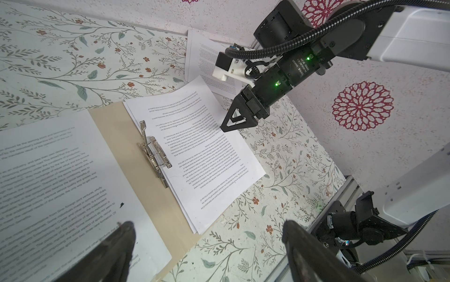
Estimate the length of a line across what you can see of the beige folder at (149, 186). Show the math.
True size ≈ 30.9 cm
Opposite edges: (117, 102), (178, 260)
Size in the image = √((178 - 117)² + (260 - 102)²) = 169 px
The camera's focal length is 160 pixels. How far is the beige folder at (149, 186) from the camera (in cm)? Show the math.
Depth = focal length · true size / size in the image = 160 · 30.9 / 169 = 29.3 cm
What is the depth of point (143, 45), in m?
0.47
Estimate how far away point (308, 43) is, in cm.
24.9
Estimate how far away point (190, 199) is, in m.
0.31
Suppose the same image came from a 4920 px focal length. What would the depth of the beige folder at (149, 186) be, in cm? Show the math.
Depth = focal length · true size / size in the image = 4920 · 30.9 / 169 = 899.6 cm
